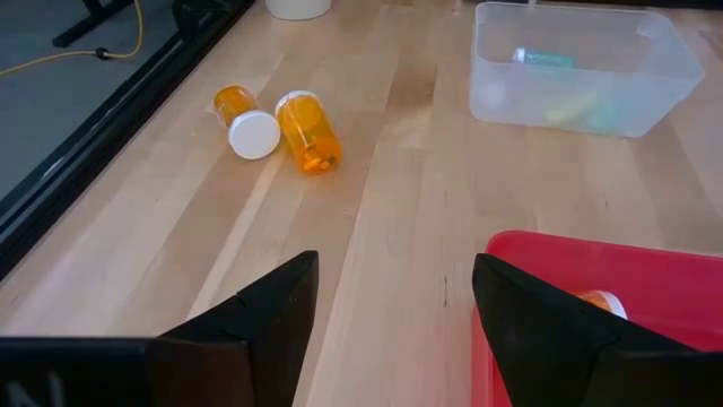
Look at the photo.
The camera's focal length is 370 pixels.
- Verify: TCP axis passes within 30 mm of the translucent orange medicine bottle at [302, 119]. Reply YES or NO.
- NO
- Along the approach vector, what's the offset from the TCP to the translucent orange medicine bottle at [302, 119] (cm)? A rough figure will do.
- 23 cm
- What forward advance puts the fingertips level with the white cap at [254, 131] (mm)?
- 226 mm
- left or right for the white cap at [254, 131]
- left
